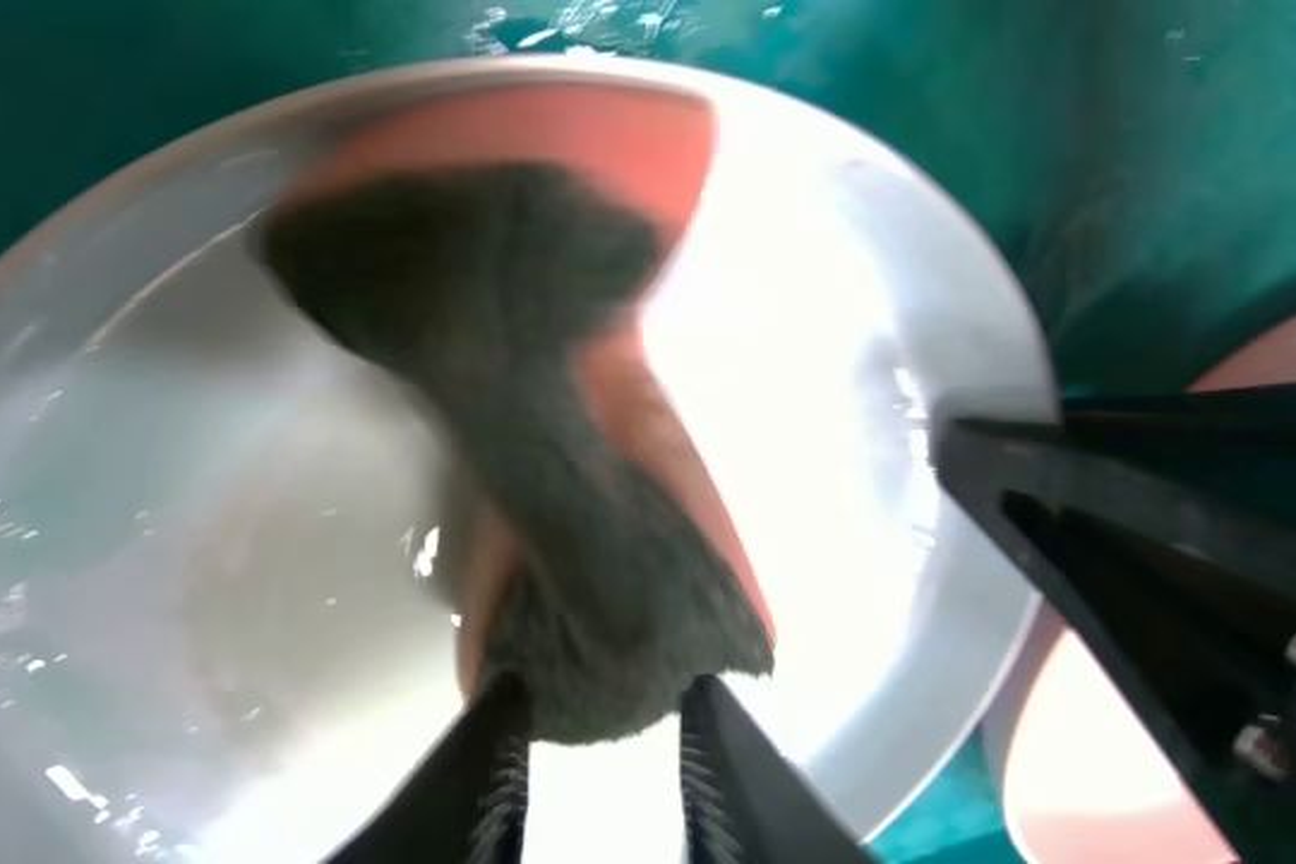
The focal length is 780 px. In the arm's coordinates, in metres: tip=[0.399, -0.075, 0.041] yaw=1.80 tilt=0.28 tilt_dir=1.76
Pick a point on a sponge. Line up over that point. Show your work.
Sponge: pixel (555, 457)
Going straight down, the gripper lands at: (552, 577)
Offset right in the picture ≈ 0.003 m
Offset up in the picture ≈ 0.016 m
Picture right, in the arm's axes = (cos(yaw), sin(yaw)) = (cos(1.80), sin(1.80)) = (-0.227, 0.974)
Picture up, in the arm's axes = (-sin(yaw), cos(yaw)) = (-0.974, -0.227)
Move = offset right × picture right + offset up × picture up = 0.003 × (-0.227, 0.974) + 0.016 × (-0.974, -0.227) = (-0.016, -0.001) m
Goal = tip + move = (0.399, -0.075) + (-0.016, -0.001) = (0.383, -0.076) m
Length of the move = √((-0.016)² + (-0.001)²) = 0.016 m
Already lined up (within 0.02 m)? 0.016 < 0.02, so yes
